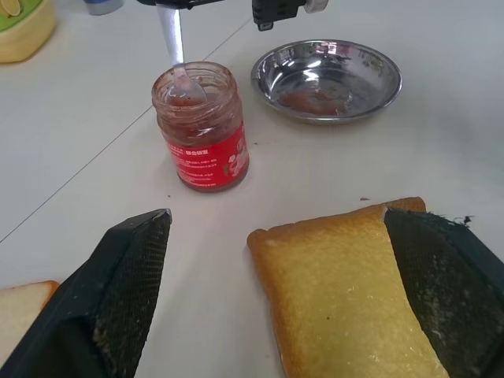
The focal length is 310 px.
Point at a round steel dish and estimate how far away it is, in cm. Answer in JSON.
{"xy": [327, 75], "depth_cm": 32.6}
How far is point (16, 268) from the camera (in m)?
0.211
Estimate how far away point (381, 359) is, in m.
0.141
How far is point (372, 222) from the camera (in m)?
0.186
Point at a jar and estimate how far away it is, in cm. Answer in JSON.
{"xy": [201, 125], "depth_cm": 19.3}
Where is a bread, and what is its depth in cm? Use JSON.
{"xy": [346, 292], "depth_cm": 16.2}
